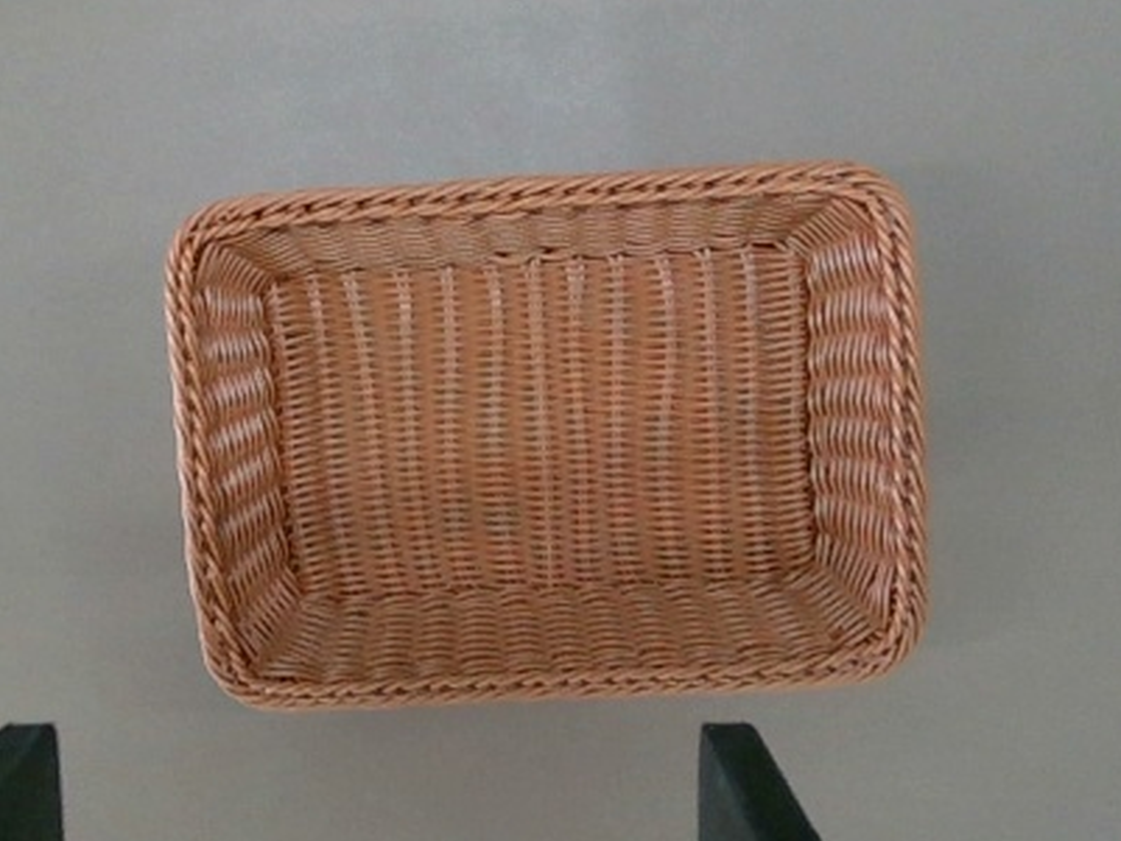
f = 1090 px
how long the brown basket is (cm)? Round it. 33 centimetres
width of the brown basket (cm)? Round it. 24 centimetres
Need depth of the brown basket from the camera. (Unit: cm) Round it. 56 centimetres
